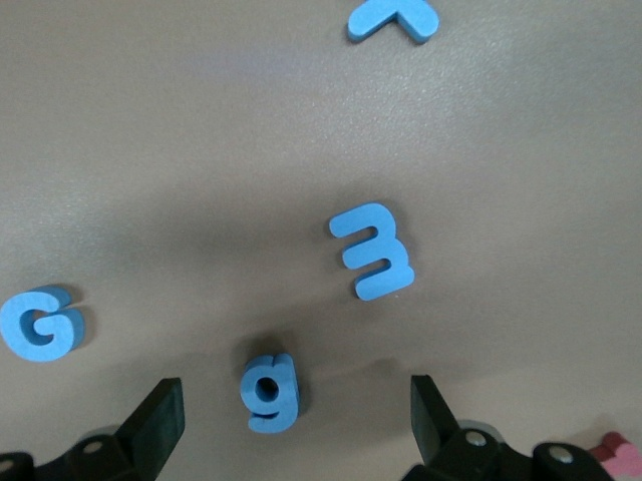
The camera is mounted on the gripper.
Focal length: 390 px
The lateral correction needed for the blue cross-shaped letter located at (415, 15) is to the right.
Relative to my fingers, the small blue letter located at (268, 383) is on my left.
